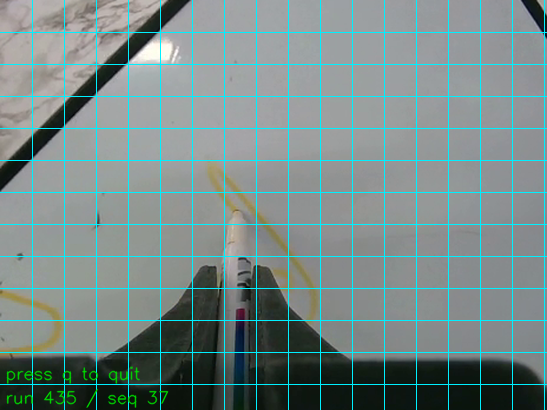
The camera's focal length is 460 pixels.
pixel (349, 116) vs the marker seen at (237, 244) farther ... pixel (349, 116)
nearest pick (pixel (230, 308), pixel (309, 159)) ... pixel (230, 308)
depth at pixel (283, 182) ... 19.1 centimeters
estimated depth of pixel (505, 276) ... 22.5 centimeters
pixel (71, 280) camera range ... 17.5 centimeters
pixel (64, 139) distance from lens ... 16.7 centimeters
